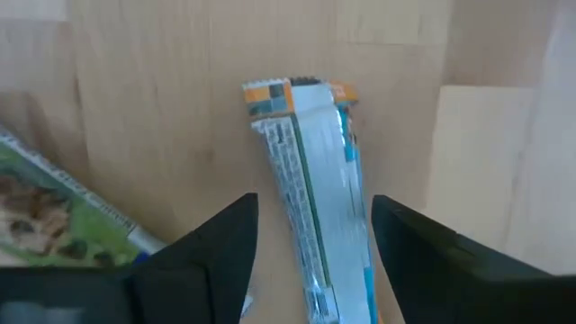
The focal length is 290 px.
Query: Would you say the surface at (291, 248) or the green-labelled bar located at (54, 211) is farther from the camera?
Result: surface at (291, 248)
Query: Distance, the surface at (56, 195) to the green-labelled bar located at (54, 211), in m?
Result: 0.006
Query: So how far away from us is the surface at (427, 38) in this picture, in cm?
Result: 11.5
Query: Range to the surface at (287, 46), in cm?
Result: 10.8
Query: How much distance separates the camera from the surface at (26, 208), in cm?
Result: 9.4
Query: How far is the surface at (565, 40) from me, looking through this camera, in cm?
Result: 12.5
